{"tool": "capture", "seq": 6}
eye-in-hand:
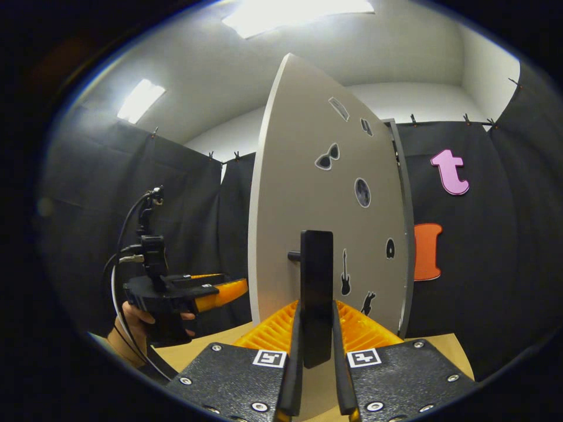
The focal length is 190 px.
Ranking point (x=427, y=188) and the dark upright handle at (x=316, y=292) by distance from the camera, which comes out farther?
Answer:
Point (x=427, y=188).
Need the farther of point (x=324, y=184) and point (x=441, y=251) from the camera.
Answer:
Point (x=441, y=251).
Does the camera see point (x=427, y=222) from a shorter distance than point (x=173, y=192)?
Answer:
Yes.
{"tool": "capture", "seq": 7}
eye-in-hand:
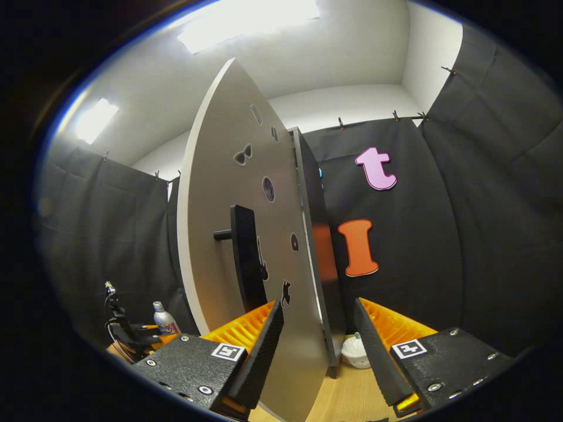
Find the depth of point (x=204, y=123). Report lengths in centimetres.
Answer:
15.4 centimeters.
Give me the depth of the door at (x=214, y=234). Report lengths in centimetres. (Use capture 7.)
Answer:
14.0 centimeters.
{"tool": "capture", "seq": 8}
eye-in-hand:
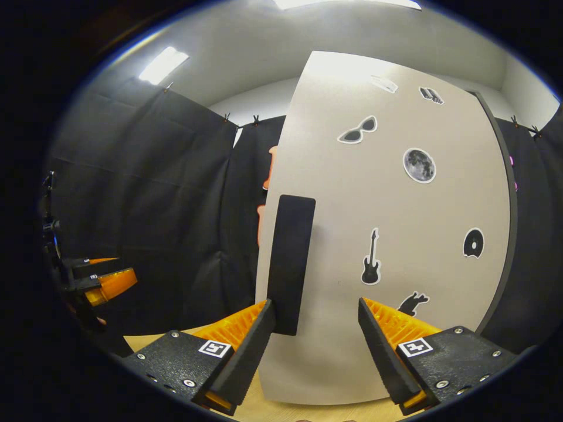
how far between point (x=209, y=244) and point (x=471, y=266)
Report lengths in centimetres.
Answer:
89.5 centimeters.
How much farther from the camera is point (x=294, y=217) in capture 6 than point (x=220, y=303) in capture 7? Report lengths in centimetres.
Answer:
3.9 centimeters.
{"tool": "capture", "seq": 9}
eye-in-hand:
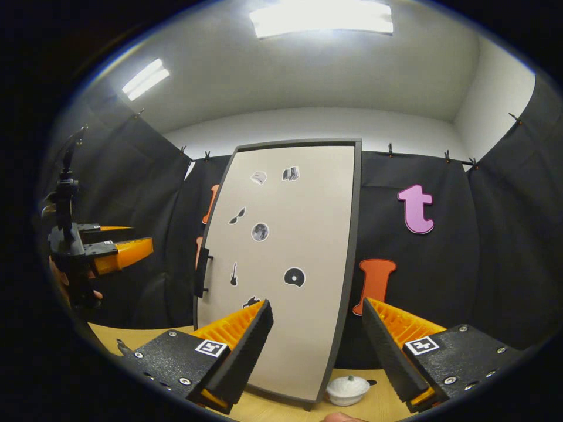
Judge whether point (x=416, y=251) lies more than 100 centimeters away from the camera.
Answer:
No.
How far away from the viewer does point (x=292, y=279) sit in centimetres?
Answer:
39.1 centimeters.
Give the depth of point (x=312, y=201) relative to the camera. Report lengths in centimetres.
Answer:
44.9 centimeters.
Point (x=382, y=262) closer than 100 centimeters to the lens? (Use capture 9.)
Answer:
Yes.
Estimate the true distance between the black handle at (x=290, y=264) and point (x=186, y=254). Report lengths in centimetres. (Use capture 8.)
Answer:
86.1 centimeters.
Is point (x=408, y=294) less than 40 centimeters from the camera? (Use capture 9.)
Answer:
No.
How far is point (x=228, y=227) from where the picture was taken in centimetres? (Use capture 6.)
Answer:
101.3 centimeters.
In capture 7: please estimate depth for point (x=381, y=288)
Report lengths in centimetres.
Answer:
65.9 centimeters.
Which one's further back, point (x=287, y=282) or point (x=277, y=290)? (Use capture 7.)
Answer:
Point (x=287, y=282).
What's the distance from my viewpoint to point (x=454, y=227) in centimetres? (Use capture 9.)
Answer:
67.1 centimeters.
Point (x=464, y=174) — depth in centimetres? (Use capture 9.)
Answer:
77.0 centimeters.
